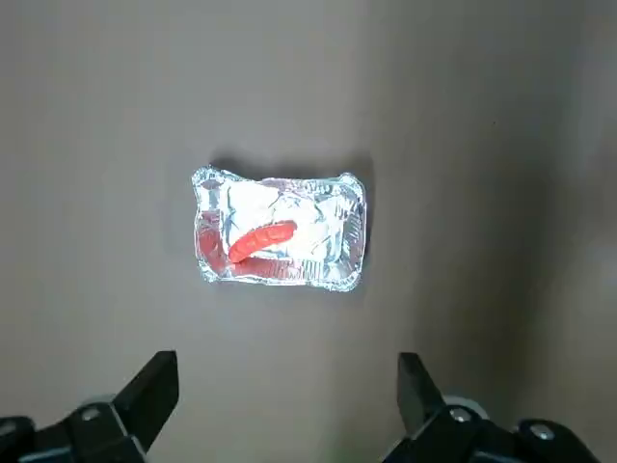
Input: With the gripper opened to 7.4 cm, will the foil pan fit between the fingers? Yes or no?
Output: No.
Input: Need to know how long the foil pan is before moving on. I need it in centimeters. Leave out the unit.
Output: 23.1
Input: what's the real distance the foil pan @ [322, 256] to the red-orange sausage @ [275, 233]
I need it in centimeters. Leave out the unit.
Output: 7.3
